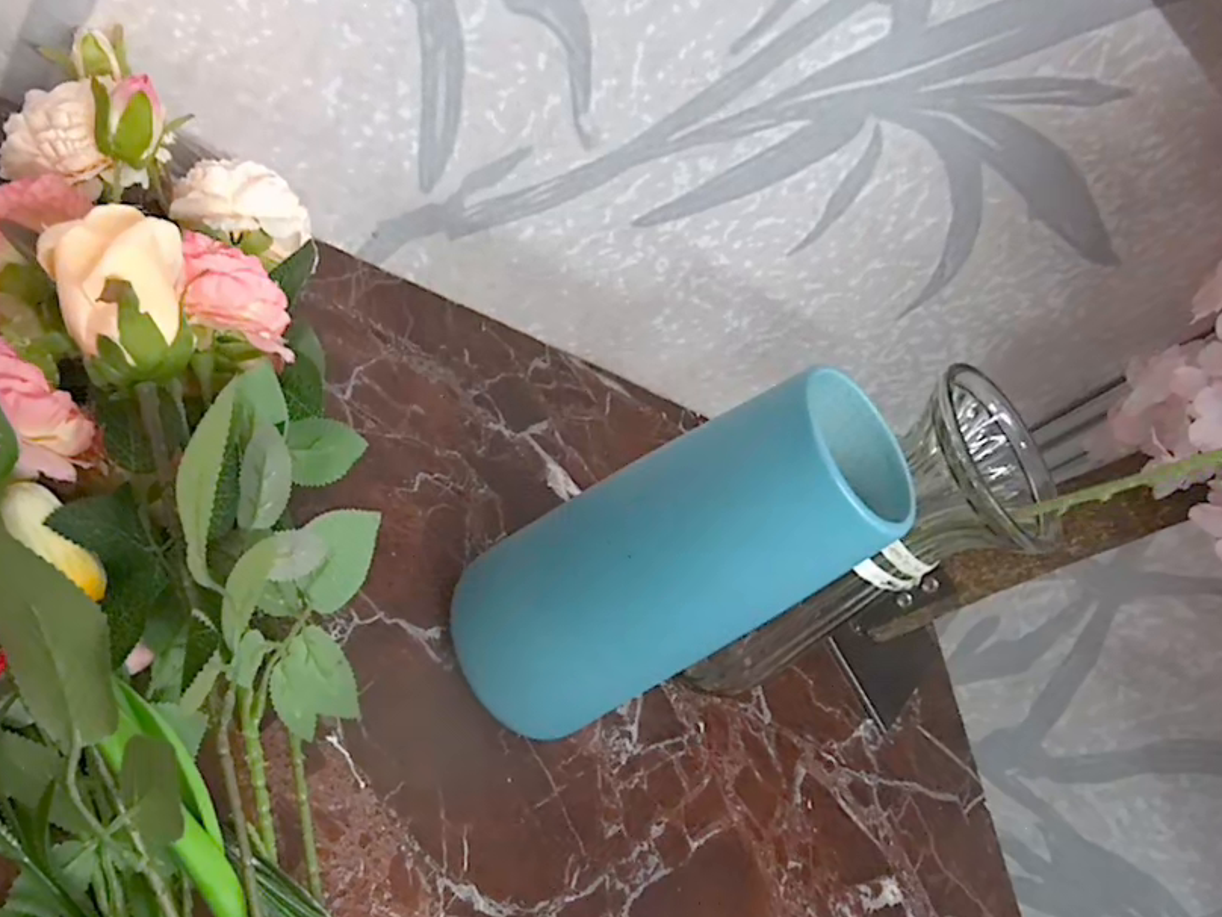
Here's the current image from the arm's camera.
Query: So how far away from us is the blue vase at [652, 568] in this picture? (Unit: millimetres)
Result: 431 mm
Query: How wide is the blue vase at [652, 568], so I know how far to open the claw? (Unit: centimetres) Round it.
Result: 8 cm
